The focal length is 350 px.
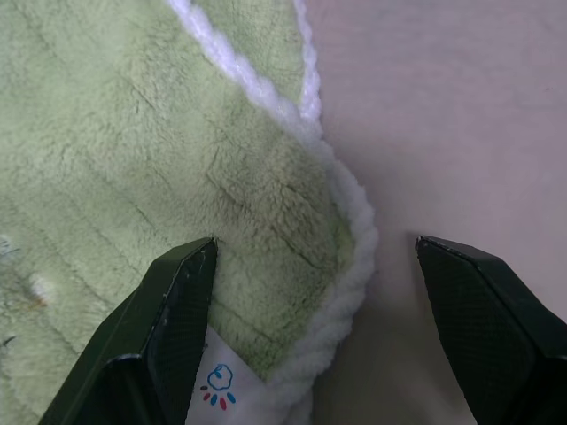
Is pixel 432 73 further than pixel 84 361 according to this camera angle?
Yes

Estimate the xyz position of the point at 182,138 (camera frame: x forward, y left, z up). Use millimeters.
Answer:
(104, 30, 22)

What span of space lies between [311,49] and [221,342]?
99 millimetres

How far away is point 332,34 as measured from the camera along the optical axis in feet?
0.41

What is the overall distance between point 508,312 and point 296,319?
48mm

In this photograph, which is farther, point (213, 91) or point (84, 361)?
point (213, 91)

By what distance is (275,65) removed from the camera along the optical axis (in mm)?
114

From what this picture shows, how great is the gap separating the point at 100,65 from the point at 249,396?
10.4cm

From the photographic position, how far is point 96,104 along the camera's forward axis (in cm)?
10.4

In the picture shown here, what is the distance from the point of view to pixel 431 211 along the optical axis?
10.1cm

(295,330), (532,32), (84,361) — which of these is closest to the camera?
(84,361)

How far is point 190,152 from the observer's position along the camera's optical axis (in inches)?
4.06

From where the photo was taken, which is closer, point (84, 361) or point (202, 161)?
point (84, 361)

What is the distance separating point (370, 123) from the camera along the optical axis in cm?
11.1

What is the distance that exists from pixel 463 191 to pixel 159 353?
93mm

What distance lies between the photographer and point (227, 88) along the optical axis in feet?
0.35

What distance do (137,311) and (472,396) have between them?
0.07m

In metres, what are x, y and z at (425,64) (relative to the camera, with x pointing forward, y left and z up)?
(0.124, -0.051, 0.054)

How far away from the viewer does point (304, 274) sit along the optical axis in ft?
0.31

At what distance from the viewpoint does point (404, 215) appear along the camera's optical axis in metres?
0.10

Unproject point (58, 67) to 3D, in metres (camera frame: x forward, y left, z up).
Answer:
(0.106, 0.070, 0.045)

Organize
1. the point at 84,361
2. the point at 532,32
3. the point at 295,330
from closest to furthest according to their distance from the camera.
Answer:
the point at 84,361
the point at 295,330
the point at 532,32
